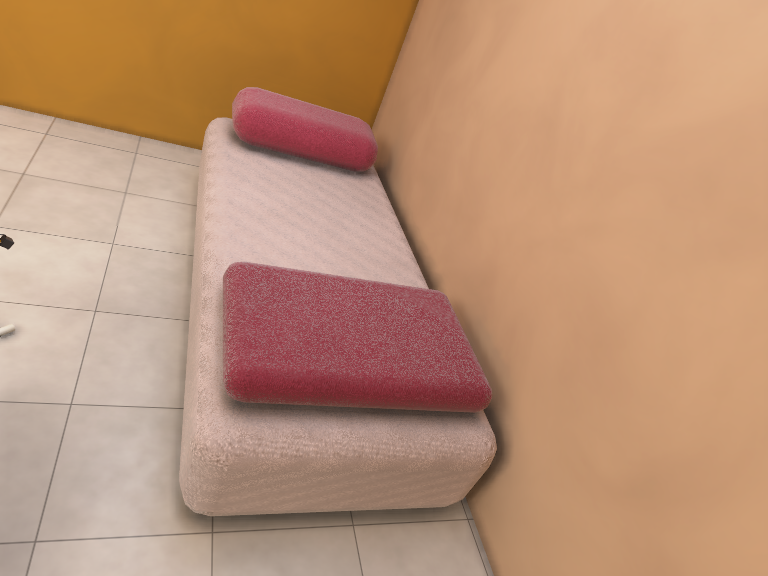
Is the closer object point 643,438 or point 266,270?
point 643,438

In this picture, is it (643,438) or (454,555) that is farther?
(454,555)

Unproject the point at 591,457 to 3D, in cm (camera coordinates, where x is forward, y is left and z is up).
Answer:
(117.8, -46.6, -38.1)

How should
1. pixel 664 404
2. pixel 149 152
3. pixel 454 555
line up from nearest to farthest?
pixel 664 404 < pixel 454 555 < pixel 149 152

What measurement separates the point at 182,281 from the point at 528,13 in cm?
145.4

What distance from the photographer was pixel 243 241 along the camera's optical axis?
1.644 meters

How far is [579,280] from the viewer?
128.3 cm

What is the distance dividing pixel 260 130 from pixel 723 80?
1.586 m

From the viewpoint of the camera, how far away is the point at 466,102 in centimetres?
190.8

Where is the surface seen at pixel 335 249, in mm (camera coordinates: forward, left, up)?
(1799, 166, 132)

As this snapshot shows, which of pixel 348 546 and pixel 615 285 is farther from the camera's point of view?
pixel 348 546

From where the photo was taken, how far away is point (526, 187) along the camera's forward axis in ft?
4.992

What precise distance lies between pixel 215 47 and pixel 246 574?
7.053ft

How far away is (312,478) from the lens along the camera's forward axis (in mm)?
1212

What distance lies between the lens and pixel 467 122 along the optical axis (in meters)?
1.882

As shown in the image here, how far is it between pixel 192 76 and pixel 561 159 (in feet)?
5.983

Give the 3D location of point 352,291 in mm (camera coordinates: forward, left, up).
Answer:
(1475, 89, -10)

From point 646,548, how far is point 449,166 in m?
1.369

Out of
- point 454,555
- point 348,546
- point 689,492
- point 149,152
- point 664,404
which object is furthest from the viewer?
point 149,152

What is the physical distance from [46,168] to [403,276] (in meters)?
1.508

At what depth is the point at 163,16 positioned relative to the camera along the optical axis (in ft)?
7.388

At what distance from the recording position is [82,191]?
2.067 metres

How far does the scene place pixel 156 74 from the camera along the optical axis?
2.392 meters
